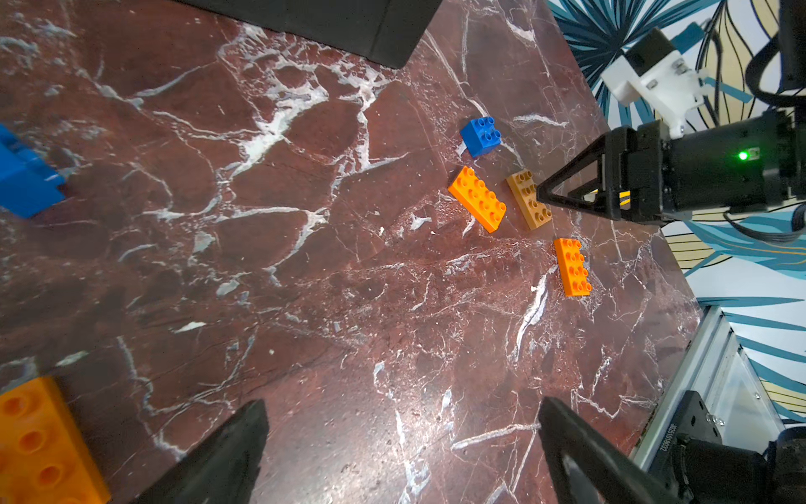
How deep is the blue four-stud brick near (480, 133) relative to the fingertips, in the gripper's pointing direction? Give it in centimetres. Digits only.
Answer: 26.1
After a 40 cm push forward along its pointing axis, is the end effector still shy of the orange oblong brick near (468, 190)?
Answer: No
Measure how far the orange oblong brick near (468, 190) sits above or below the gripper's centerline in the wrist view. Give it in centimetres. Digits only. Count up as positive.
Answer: +1.1
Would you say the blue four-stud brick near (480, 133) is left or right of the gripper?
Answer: right
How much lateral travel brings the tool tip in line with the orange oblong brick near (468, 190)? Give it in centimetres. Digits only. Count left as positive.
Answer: -6.8
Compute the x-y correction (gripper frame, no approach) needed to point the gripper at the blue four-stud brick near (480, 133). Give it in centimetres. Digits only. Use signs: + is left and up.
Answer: [-8.4, +5.7]
